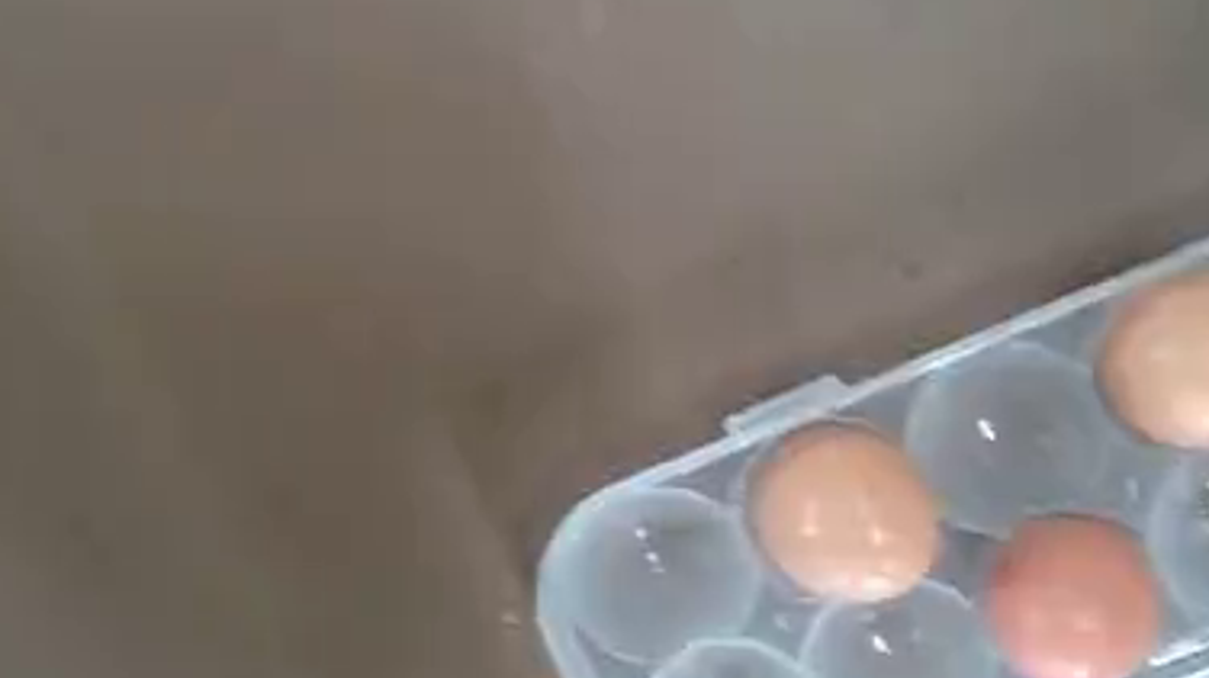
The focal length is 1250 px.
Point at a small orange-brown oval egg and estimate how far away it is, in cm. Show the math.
Pixel: (1075, 602)
Opposite edges: (988, 602), (1159, 602)
Size in the image = 1159 - 988 = 171 px
Actual size ~ 4.1 cm
Depth = focal length * actual size / size in the image = 1250 * 4.1 / 171 = 30.0 cm
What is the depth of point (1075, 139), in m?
0.318
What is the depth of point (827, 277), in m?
0.331
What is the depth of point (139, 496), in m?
0.362
